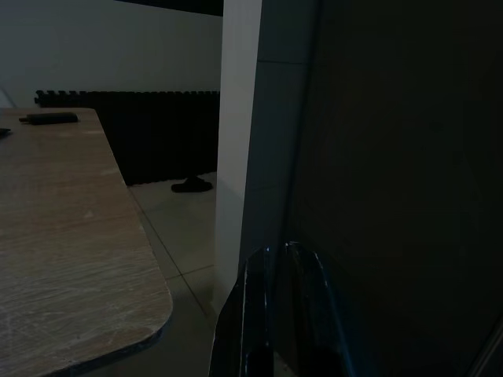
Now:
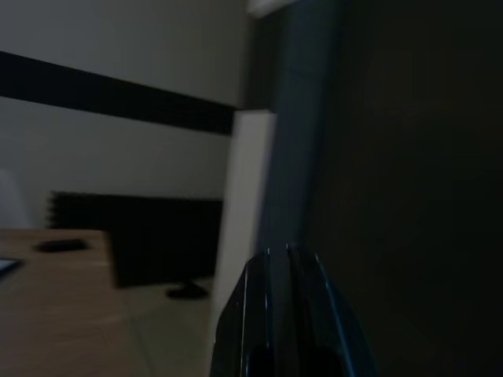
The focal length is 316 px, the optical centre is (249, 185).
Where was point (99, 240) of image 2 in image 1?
[91, 115]
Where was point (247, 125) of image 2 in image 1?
out of view
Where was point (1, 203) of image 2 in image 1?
out of view
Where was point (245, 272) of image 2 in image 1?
on the gripper
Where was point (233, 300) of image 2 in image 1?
on the gripper
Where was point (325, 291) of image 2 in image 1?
on the gripper
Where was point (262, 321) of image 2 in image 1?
on the gripper
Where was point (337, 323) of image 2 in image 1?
on the gripper
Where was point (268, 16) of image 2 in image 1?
out of view
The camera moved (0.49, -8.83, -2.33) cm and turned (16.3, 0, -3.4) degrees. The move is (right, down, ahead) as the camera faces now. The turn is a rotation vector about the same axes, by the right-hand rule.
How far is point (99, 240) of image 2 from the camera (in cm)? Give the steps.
In image 1: (91, 115)
Lens distortion: small
Corrected for the turn = (91, 115) rotated by (-16.3, 0, 3.4) degrees = (97, 197)
Parallax in y = 197 - 240 = -43 px
Pixels from centre = 197 - 185 = 12 px
Depth = (focal length · move down - pixels from centre · move ahead) / parallax = (316 · (-8.83) - 12 · (-2.33)) / (-43) = (-2790.28 - (-27.96)) / (-43) = -2762.32 / (-43) = 64.2 cm
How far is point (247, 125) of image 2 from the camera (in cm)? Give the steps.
In image 1: out of view, so can't triangulate
Depth by eye ≈ 76.6 cm
